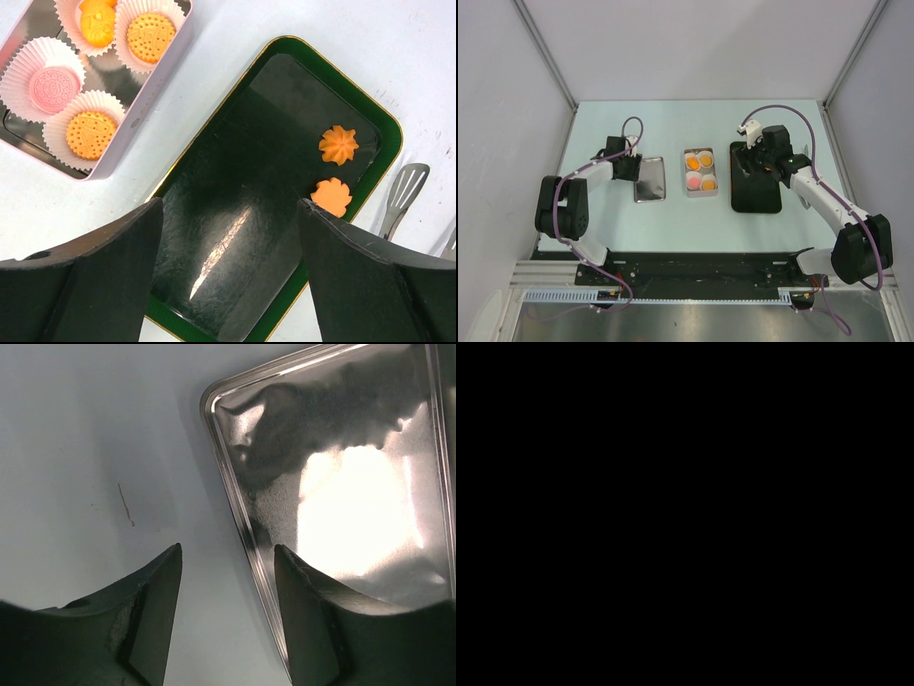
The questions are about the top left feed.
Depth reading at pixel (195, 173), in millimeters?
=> 290mm
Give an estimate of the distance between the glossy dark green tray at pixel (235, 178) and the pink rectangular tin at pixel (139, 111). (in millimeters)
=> 116mm
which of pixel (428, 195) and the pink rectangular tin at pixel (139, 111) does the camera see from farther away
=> pixel (428, 195)
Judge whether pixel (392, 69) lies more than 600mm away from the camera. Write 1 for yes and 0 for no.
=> 0
